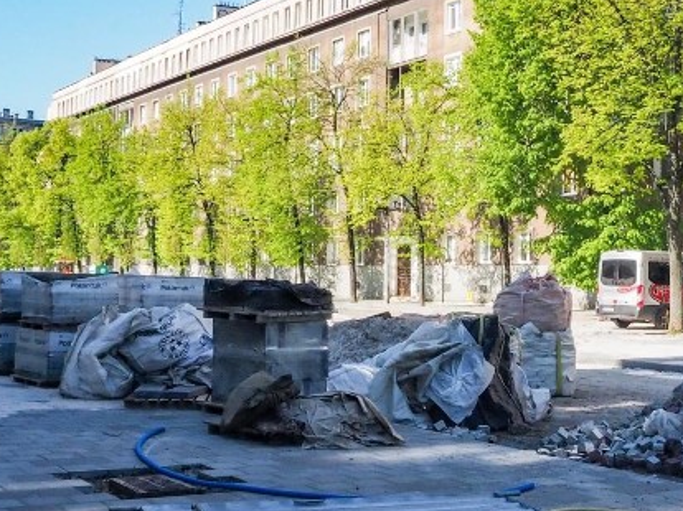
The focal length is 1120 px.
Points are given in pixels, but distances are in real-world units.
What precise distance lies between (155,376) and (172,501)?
6.71 m

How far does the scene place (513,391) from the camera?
1224 centimetres

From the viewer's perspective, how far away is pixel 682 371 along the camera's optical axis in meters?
19.1

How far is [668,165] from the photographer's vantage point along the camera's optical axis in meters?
34.4

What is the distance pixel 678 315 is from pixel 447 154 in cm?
1571

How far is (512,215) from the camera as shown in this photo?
140ft

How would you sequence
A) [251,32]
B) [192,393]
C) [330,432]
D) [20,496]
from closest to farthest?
[20,496] < [330,432] < [192,393] < [251,32]

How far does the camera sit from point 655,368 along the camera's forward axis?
19962 millimetres

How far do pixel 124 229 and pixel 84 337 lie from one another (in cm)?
5878

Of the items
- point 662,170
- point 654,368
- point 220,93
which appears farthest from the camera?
point 220,93

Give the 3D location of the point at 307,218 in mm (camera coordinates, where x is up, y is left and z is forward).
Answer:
(1791, 1600, 53805)

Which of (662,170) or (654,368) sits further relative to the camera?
(662,170)

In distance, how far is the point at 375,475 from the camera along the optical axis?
28.6 ft

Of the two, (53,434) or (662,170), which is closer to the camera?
(53,434)

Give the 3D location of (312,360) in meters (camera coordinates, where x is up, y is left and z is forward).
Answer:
(-1.11, 0.30, 11.84)

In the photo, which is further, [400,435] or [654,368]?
[654,368]

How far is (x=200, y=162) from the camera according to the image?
59.7 meters

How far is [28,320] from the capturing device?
16.0 metres

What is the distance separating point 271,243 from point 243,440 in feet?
146

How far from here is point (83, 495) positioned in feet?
25.6

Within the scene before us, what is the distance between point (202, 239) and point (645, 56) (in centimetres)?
3596

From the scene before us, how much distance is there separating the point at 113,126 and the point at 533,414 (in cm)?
6381

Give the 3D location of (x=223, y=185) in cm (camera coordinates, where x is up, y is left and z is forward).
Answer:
(362, 604, 5791)
